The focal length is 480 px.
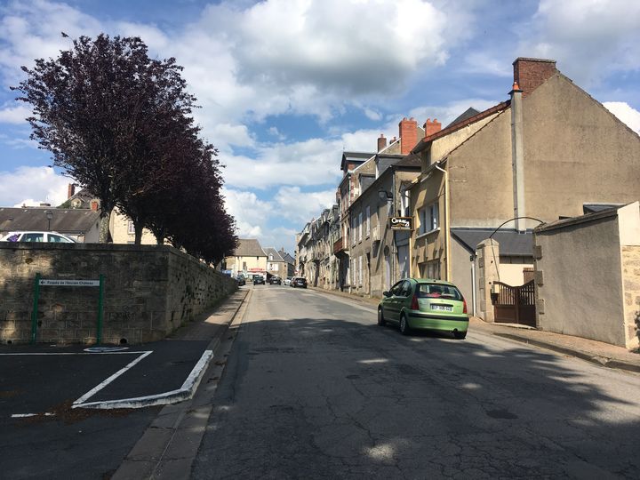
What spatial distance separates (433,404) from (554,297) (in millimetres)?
9724

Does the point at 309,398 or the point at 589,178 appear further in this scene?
the point at 589,178

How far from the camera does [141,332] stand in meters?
11.1

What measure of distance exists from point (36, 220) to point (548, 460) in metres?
60.2

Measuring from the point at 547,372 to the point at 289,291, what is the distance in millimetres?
36889

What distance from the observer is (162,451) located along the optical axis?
175 inches

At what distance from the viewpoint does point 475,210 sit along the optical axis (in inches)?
827

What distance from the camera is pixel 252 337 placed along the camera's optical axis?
12.6 m

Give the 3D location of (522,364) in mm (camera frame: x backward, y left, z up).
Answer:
(-9203, -3870, -2373)

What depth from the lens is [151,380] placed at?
23.6 feet

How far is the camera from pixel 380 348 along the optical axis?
1045 centimetres

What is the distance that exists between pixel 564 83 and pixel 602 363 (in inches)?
639

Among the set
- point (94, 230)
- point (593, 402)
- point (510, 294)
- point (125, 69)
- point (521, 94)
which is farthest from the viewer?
point (94, 230)

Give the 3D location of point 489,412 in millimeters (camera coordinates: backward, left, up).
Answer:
(-5695, -2005, -2037)

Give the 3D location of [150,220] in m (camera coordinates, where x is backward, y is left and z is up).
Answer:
(-21.70, 7.64, 0.90)

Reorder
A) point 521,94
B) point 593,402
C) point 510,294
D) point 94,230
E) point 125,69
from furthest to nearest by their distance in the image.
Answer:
1. point 94,230
2. point 521,94
3. point 510,294
4. point 125,69
5. point 593,402

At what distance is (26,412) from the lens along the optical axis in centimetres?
549

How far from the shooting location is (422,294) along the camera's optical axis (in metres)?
12.7

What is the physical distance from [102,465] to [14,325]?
833cm

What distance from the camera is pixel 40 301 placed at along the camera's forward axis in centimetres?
1081

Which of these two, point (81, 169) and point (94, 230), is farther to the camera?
point (94, 230)

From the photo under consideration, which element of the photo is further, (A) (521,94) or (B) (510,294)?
(A) (521,94)

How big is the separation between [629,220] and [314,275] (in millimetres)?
63475
